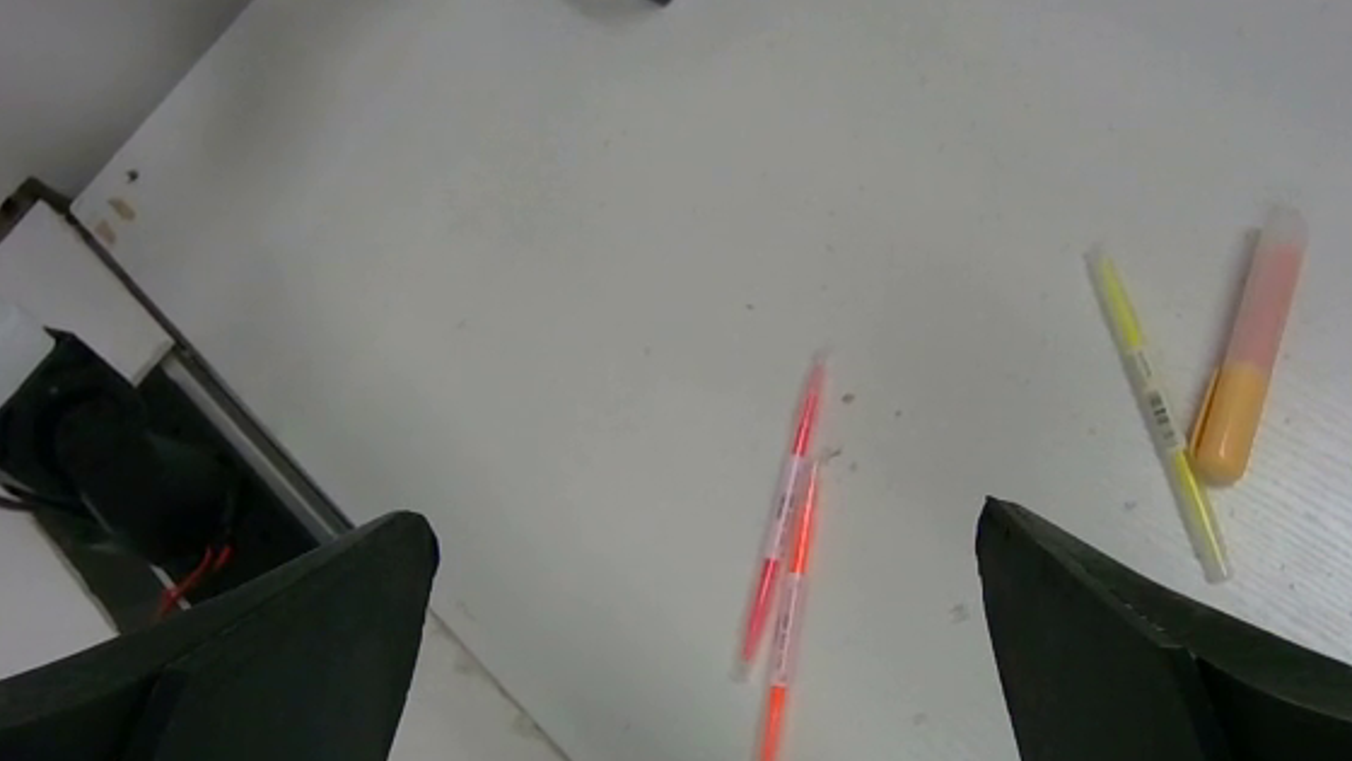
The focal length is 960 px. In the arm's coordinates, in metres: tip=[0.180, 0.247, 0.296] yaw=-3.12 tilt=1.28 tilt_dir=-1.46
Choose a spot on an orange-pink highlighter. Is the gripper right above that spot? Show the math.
Orange-pink highlighter: at (1239, 387)
Going straight down, the gripper lands at: (916, 696)
Gap right in the picture ≈ 0.140 m
Gap up in the picture ≈ 0.110 m
Picture right, in the arm's axes = (cos(yaw), sin(yaw)) = (cos(-3.12), sin(-3.12)) = (-1.000, -0.022)
Picture up, in the arm's axes = (-sin(yaw), cos(yaw)) = (0.022, -1.000)
Move = gap right * picture right + gap up * picture up = 0.140 * (-1.000, -0.022) + 0.110 * (0.022, -1.000) = (-0.138, -0.113) m
New position = tip + move = (0.180, 0.247) + (-0.138, -0.113) = (0.042, 0.134) m
Distance to move = sqrt((-0.138)^2 + (-0.113)^2) = 0.178 m
Lined up (within 0.02 m)? 0.178 >= 0.02, so no
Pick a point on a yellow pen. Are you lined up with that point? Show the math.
Yellow pen: at (1169, 440)
Going straight down, the gripper lands at: (916, 696)
Gap right in the picture ≈ 0.113 m
Gap up in the picture ≈ 0.096 m
Picture right, in the arm's axes = (cos(yaw), sin(yaw)) = (cos(-3.12), sin(-3.12)) = (-1.000, -0.022)
Picture up, in the arm's axes = (-sin(yaw), cos(yaw)) = (0.022, -1.000)
Move = gap right * picture right + gap up * picture up = 0.113 * (-1.000, -0.022) + 0.096 * (0.022, -1.000) = (-0.111, -0.098) m
New position = tip + move = (0.180, 0.247) + (-0.111, -0.098) = (0.069, 0.149) m
Distance to move = sqrt((-0.111)^2 + (-0.098)^2) = 0.148 m
Lined up (within 0.02 m)? 0.148 >= 0.02, so no
